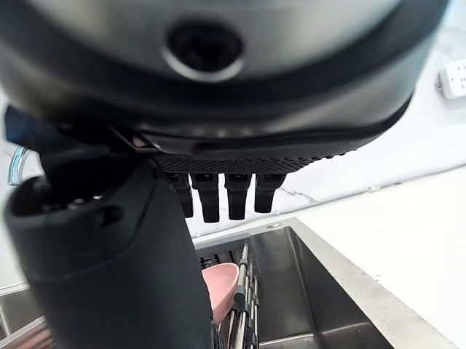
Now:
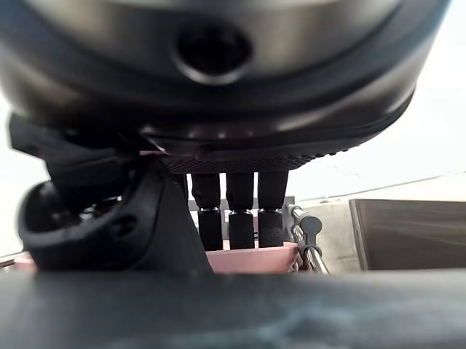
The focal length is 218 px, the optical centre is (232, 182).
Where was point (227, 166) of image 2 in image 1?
on the gripper
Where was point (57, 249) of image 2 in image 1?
on the gripper
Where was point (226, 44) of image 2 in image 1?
on the gripper
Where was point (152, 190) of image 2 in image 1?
on the gripper
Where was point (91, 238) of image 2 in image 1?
on the gripper
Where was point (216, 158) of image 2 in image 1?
on the gripper
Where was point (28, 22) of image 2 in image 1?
on the gripper
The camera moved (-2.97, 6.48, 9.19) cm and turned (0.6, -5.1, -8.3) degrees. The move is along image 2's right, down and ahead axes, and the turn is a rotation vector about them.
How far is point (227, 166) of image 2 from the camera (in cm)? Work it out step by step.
In image 1: it moves with the camera, so can't triangulate
Depth by eye ~ 9.0 cm
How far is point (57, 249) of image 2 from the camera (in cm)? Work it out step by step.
In image 1: it moves with the camera, so can't triangulate
Depth by eye ~ 4.8 cm
